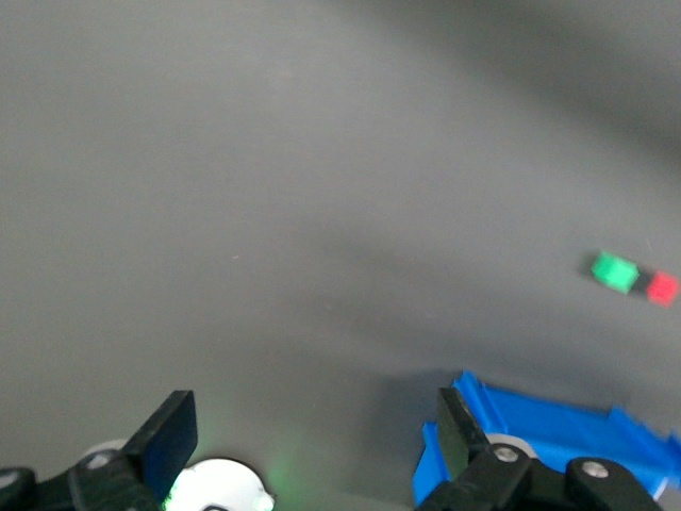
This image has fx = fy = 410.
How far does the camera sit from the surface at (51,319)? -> Roughly 25.7 inches.
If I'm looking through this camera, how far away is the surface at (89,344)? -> Roughly 26.2 inches.
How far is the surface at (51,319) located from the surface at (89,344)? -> Roughly 2.7 inches.
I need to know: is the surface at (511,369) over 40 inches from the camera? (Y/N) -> N.
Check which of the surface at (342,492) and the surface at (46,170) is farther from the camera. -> The surface at (342,492).
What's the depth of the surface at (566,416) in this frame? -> Roughly 25.8 inches.
